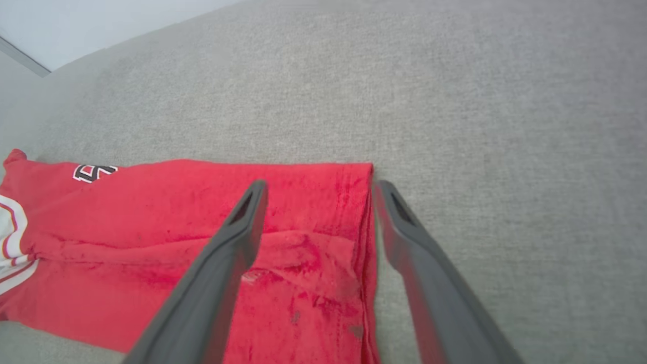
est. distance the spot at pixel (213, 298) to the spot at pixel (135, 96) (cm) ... 34.8
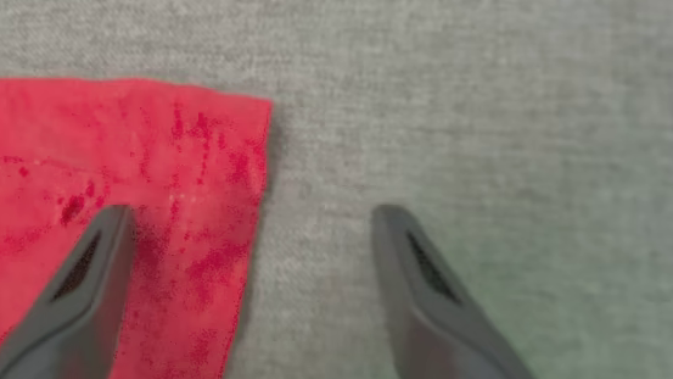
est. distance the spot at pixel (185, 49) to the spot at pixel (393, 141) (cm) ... 4.6
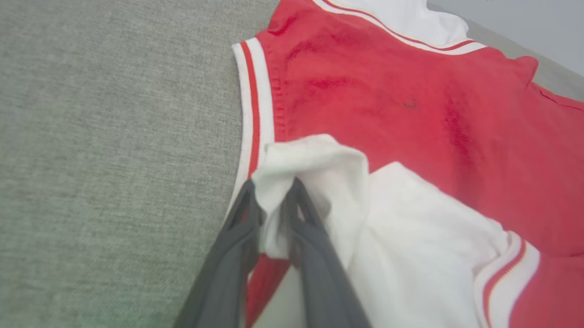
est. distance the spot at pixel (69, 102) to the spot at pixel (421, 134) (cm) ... 17.4
